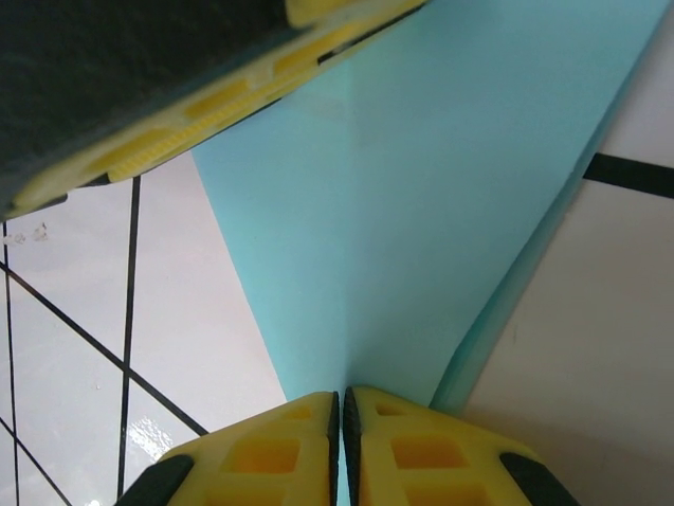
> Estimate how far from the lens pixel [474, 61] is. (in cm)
6.9 centimeters
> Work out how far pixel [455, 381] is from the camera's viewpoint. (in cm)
8.0 centimeters
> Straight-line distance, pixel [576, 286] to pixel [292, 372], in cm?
6.6 centimeters
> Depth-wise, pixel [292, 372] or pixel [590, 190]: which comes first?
Pixel [590, 190]
